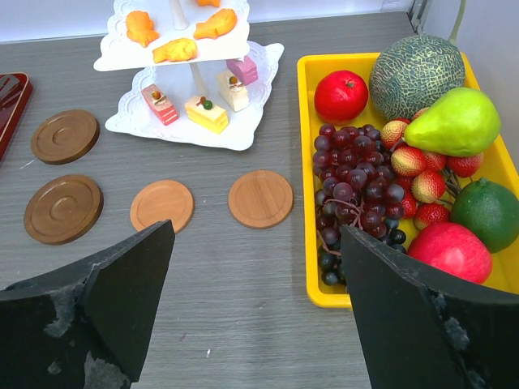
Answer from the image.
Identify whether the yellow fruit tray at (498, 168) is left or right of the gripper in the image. Right.
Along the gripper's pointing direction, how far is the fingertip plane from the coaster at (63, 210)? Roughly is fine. 19 centimetres.
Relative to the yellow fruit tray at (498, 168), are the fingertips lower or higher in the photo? Lower.
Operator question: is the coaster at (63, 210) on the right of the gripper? No.
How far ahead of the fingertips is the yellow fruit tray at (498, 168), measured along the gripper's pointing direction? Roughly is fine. 18 centimetres.
